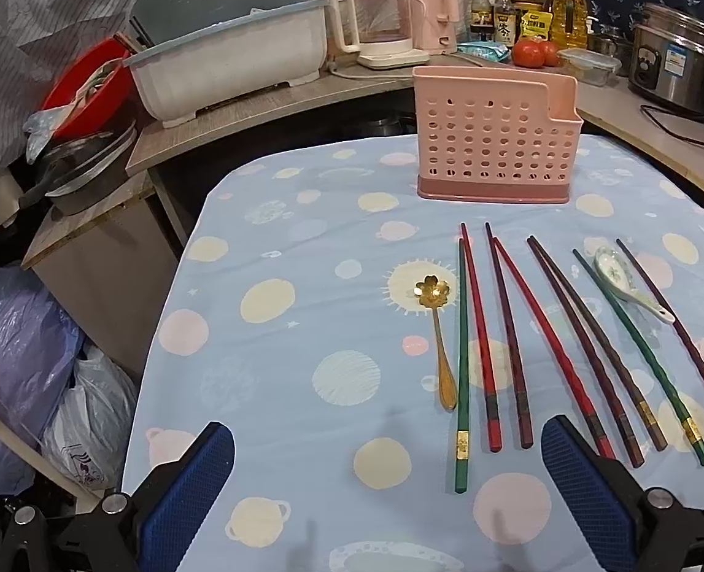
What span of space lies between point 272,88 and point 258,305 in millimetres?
589

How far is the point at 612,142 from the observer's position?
0.523 meters

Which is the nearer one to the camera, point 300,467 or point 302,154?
point 300,467

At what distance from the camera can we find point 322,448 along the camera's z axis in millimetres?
231

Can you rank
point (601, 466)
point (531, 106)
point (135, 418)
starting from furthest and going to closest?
point (531, 106)
point (135, 418)
point (601, 466)

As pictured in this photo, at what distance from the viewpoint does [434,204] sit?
0.419 meters

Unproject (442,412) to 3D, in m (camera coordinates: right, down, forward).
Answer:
(0.060, 0.085, 0.237)

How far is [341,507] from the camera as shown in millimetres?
201

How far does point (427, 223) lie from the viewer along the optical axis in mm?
392

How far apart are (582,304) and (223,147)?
675 mm

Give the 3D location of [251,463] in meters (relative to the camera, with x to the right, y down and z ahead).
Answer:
(-0.070, 0.118, 0.229)

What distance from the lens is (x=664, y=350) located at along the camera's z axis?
23.2 cm

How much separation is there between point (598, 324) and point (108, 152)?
0.863 m

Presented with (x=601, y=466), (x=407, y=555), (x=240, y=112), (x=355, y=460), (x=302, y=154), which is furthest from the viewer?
(x=240, y=112)

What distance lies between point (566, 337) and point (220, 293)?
0.314 metres

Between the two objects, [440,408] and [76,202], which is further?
[76,202]

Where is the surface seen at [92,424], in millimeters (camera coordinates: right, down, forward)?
(-655, 326, 732)

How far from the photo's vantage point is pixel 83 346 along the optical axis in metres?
0.811

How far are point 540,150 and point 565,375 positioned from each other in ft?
0.833

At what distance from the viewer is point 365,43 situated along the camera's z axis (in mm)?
731

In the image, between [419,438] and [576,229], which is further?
[576,229]

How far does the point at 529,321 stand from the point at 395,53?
70.6 centimetres

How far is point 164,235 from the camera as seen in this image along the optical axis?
2.357ft
